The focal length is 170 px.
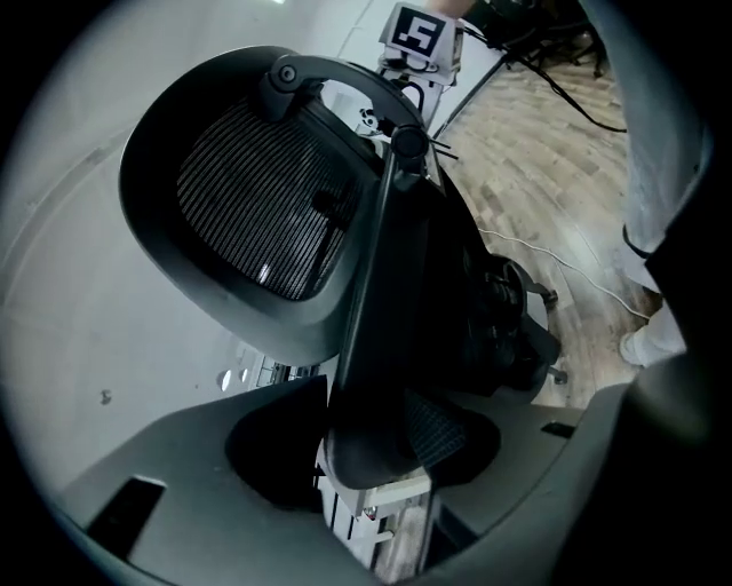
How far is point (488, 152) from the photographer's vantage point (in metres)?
1.220

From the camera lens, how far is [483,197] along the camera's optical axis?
1.205 metres

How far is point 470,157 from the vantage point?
1442 millimetres

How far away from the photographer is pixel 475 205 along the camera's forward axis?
1.272 metres

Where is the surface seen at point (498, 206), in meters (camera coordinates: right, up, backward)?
(1.021, 0.664, -1.056)

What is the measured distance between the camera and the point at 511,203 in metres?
0.953

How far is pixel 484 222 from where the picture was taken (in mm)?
1148

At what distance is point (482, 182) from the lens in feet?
4.086

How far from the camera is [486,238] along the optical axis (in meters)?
1.098

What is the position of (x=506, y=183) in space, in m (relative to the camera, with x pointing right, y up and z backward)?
(1.124, 0.873, -1.015)

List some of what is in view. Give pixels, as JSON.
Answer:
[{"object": "mesh backrest", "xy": [264, 206]}]
